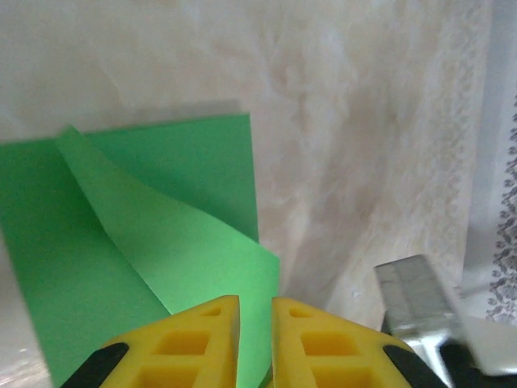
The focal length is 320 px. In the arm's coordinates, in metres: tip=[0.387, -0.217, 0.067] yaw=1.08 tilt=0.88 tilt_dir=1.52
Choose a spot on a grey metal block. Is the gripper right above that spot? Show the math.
Grey metal block: pixel (420, 299)
Going straight down, the gripper lands at: (165, 272)
Error right in the picture ≈ 0.066 m
Error up in the picture ≈ -0.008 m
Picture right, in the arm's axes = (cos(yaw), sin(yaw)) = (cos(1.08), sin(1.08)) = (0.471, 0.882)
Picture up, in the arm's axes = (-sin(yaw), cos(yaw)) = (-0.882, 0.471)
Move = error right × picture right + error up × picture up = 0.066 × (0.471, 0.882) + (-0.008) × (-0.882, 0.471) = (0.038, 0.054) m
New position = tip + move = (0.387, -0.217) + (0.038, 0.054) = (0.425, -0.163) m
Length of the move = √(0.038² + 0.054²) = 0.066 m
Lined up (within 0.02 m)? 0.066 ≥ 0.02, so no
